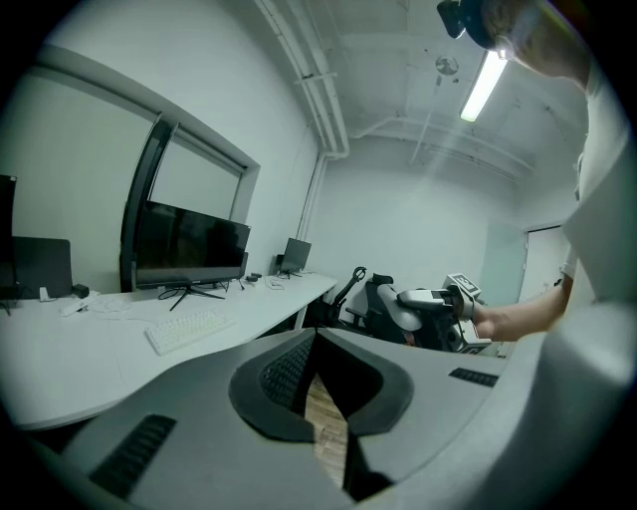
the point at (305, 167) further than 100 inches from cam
No

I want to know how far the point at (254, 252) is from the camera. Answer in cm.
Approximately 136.5 centimetres.

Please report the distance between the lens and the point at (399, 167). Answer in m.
Depth: 2.018 metres.

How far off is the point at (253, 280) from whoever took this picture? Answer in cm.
Roughly 114.4 centimetres.

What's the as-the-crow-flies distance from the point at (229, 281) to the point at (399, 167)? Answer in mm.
The distance is about 2724 millimetres.

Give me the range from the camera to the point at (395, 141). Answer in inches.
79.8 inches or so.

